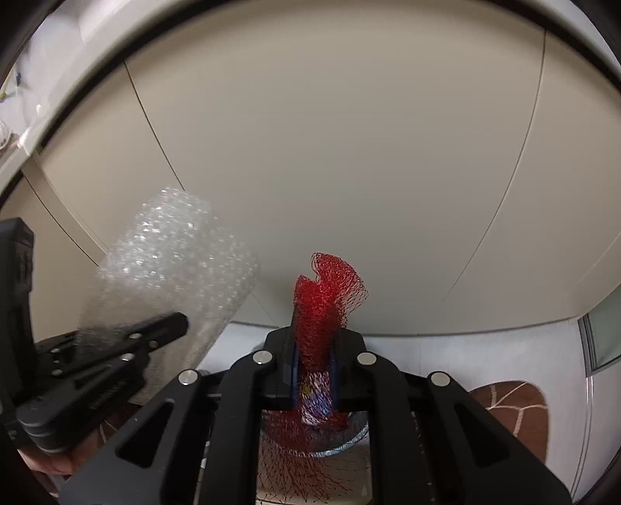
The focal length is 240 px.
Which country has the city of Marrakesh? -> Morocco
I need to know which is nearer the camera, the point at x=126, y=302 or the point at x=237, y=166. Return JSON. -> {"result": "point at x=126, y=302"}
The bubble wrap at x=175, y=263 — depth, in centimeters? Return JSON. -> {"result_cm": 17.3}
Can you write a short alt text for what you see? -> Black gripper jaws at a red mesh net, with clear bubbly plastic held up on the left and pale panels behind.
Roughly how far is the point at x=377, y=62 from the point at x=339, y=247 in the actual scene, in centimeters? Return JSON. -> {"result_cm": 23.9}
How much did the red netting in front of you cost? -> I can't tell from the photo.
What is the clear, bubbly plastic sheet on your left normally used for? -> It is normally used to cushion fragile items during packing and shipping.
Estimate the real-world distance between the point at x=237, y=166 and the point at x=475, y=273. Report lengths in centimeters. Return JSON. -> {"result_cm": 39.2}
